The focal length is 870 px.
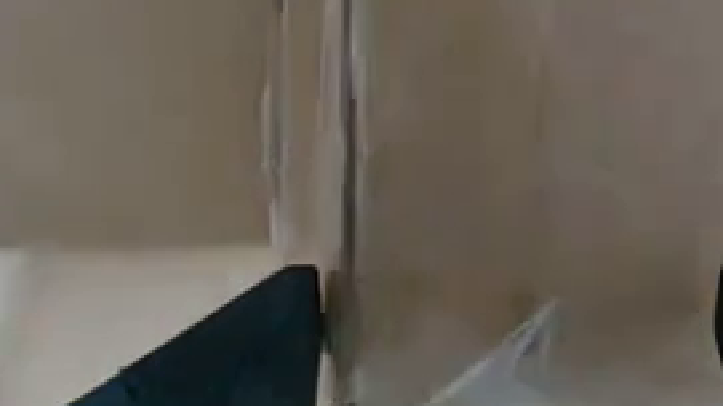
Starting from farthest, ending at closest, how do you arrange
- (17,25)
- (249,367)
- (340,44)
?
1. (17,25)
2. (340,44)
3. (249,367)

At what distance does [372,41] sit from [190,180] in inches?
3.97

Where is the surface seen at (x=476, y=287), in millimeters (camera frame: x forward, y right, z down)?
(108, 15, 10)

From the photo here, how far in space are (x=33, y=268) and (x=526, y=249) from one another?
0.426ft

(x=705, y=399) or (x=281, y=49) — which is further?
(x=281, y=49)

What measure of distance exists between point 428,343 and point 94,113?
11.5cm

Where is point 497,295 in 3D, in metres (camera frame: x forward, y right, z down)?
(0.108, 0.017, 0.011)

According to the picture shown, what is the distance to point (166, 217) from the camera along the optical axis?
19.9cm

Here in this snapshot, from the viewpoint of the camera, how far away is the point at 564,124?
108 mm

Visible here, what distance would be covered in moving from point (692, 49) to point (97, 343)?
0.148 metres

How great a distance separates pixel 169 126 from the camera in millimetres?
196

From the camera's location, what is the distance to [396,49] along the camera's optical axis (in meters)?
0.107

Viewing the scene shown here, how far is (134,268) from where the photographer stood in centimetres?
20.1

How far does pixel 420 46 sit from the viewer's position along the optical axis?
10.7cm

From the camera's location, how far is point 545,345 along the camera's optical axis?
0.109 m

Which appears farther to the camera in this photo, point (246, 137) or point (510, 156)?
point (246, 137)

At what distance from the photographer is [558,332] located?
0.357ft

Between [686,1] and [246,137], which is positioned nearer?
[686,1]

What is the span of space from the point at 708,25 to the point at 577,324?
0.140 ft

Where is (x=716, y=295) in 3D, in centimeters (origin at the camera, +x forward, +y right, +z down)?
(11.0, 4.7, 1.2)

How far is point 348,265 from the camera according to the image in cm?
10.7

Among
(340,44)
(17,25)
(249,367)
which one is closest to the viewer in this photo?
(249,367)
